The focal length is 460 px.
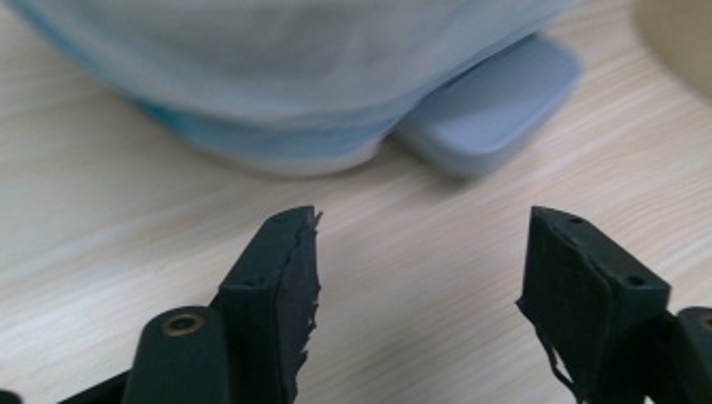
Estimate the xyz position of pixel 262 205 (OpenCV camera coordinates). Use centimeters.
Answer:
(-3.1, 0.1, 15.6)

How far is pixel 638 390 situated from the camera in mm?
69

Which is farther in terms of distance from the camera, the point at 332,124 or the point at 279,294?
the point at 332,124

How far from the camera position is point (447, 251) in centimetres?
15.0

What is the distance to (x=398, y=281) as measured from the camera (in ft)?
0.469

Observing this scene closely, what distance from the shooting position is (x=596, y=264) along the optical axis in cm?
7.2

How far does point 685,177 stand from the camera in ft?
0.568

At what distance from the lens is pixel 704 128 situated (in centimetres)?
18.9

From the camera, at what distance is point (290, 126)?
127mm

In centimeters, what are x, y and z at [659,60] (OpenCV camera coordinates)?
(14.4, -6.7, 21.2)

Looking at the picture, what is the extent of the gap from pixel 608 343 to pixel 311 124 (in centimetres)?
8.9

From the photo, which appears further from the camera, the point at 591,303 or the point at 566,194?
the point at 566,194

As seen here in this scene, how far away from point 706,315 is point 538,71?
115mm

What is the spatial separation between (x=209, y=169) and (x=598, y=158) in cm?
14.7

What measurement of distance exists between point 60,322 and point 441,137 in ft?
0.396

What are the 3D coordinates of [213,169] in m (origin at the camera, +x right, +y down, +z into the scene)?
(-0.049, -0.011, 0.163)

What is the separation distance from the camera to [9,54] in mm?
190

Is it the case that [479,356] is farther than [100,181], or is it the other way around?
[100,181]

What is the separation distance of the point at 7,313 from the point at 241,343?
9.9cm

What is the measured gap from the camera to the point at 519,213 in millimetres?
160

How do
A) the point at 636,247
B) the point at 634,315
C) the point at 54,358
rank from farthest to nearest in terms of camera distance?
the point at 636,247 → the point at 54,358 → the point at 634,315

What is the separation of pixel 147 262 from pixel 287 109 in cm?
6.6

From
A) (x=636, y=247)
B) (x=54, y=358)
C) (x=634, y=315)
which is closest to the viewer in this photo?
(x=634, y=315)
